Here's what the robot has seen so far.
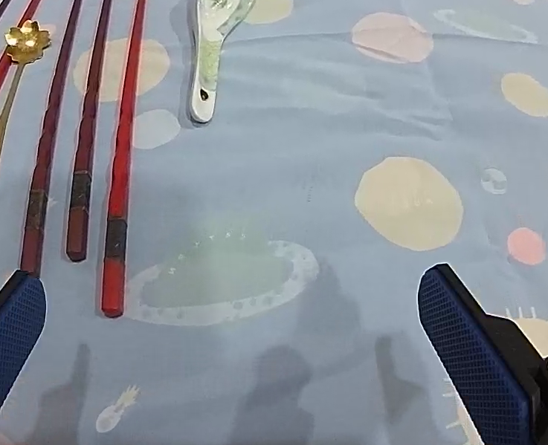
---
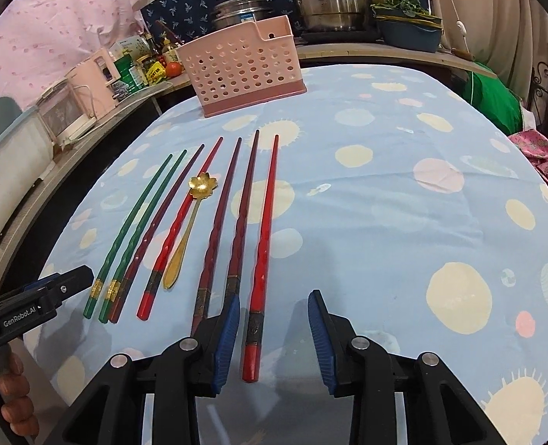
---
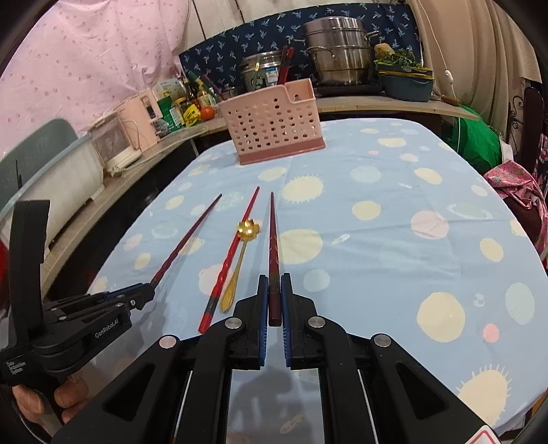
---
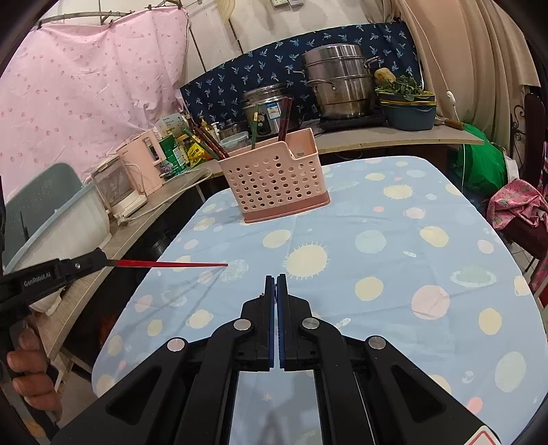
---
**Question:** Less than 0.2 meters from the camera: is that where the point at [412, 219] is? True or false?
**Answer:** False

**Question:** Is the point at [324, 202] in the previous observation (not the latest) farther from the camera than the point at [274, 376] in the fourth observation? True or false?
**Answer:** True

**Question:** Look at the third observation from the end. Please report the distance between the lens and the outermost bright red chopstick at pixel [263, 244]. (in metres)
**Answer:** 0.161

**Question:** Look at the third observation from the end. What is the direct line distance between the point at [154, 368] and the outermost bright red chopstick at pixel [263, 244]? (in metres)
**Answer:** 0.109

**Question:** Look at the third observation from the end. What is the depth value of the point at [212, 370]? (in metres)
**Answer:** 0.065

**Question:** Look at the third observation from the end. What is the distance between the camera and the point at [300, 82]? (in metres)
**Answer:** 0.347

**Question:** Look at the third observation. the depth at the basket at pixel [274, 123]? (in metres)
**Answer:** 0.373

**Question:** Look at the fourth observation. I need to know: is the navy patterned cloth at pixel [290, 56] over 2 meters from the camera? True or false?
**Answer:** False

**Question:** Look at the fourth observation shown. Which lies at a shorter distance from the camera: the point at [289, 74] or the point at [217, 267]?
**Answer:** point at [217, 267]

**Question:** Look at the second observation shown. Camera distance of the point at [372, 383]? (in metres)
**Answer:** 0.054

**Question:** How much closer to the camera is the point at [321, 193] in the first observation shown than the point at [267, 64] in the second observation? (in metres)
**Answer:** 0.128

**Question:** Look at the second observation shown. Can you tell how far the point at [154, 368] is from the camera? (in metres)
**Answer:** 0.065

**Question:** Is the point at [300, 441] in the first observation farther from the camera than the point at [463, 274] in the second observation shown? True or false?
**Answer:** True

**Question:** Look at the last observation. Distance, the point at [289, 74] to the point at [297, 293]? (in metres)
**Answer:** 1.157

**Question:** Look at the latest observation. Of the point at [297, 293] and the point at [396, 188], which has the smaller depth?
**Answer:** point at [297, 293]

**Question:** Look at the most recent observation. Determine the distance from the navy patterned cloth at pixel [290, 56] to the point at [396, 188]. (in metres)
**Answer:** 0.996

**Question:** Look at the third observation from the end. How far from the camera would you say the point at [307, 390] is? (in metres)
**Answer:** 0.094

